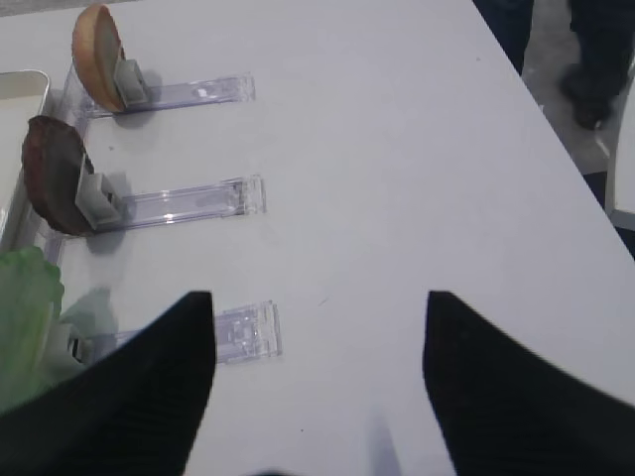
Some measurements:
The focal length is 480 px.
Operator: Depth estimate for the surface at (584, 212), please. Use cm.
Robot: Roughly 39.9 centimetres
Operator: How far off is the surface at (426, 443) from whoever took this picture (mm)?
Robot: Roughly 297 millimetres
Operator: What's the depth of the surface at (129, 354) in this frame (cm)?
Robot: Roughly 8.7 centimetres
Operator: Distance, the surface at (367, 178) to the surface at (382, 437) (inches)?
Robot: Roughly 8.4 inches
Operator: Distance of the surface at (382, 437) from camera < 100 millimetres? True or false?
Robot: False
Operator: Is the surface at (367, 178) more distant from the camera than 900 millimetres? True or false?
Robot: False
